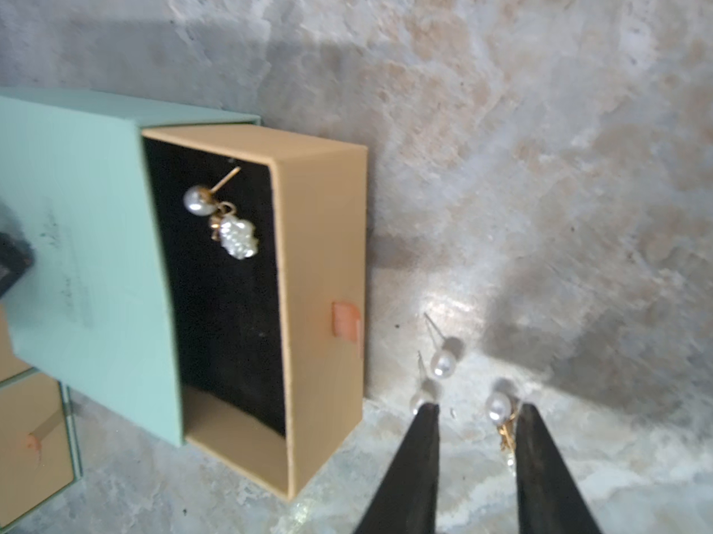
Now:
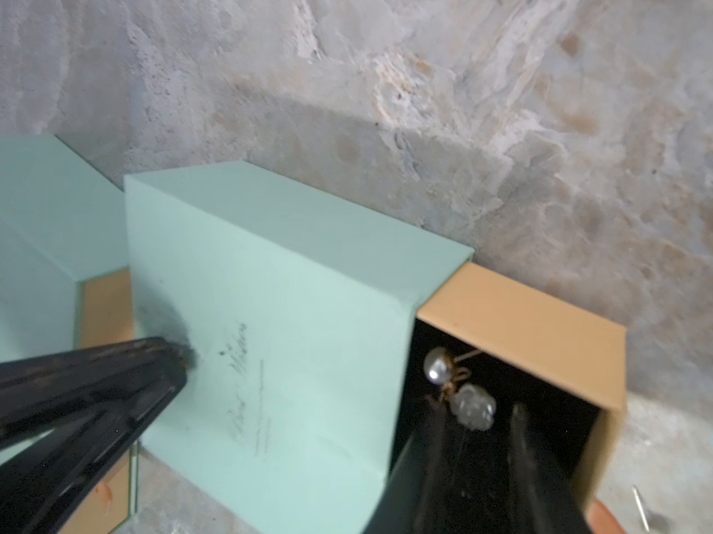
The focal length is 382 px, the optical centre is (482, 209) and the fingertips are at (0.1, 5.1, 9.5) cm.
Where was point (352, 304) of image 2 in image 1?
[99, 139]
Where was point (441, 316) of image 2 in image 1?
[167, 133]
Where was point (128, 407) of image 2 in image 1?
out of view
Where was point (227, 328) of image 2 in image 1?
[40, 207]
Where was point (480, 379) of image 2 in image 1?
[244, 212]
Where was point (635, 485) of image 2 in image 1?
[425, 313]
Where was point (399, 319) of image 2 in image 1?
[127, 135]
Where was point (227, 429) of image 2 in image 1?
[64, 311]
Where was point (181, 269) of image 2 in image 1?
out of view
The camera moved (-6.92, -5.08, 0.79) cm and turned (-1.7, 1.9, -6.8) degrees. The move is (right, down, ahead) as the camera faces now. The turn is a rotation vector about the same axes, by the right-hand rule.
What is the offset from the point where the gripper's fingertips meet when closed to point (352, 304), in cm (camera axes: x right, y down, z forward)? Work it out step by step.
Same point in image 1: (99, 139)
Lens distortion: small
Corrected for the turn = (99, 139) rotated by (1.7, -1.9, 6.8) degrees = (82, 77)
Shift in x = 82 − 352 = -270 px
Pixels from centre = 82 − 482 = -400 px
Depth = (focal length × move right − pixels from centre × move ahead) / shift = (382 × (-6.92) − (-400) × 0.79) / (-270) = (-2643.44 − (-316)) / (-270) = -2327.44 / (-270) = 8.6 cm
Right of the camera = (x − centre x) × depth / focal length = (352 − 482) × 8.6 / 382 = -2.9 cm
Down from the camera = (y − centre y) × depth / focal length = (304 − 209) × 8.6 / 382 = 2.1 cm
Offset = (right, down, depth) − fingertips = (-2.9, 2.1, 8.6) − (0.1, 5.1, 9.5) = (-3.0, -3.0, -0.9) cm
Would closing now pinch that exact spot? no
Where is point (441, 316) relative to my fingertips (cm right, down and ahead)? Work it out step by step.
Same point in image 1: (167, 133)
Lens distortion: small
Corrected for the turn = (167, 133) rotated by (1.7, -1.9, 6.8) degrees = (155, 80)
Shift in x = 155 − 441 = -286 px
Pixels from centre = 155 − 482 = -327 px
Depth = (focal length × move right − pixels from centre × move ahead) / shift = (382 × (-6.92) − (-327) × 0.79) / (-286) = (-2643.44 − (-258.33)) / (-286) = -2385.11 / (-286) = 8.3 cm
Right of the camera = (x − centre x) × depth / focal length = (441 − 482) × 8.3 / 382 = -0.9 cm
Down from the camera = (y − centre y) × depth / focal length = (316 − 209) × 8.3 / 382 = 2.3 cm
Offset = (right, down, depth) − fingertips = (-0.9, 2.3, 8.3) − (0.1, 5.1, 9.5) = (-1.0, -2.8, -1.2) cm
Would closing now pinch that exact spot? no
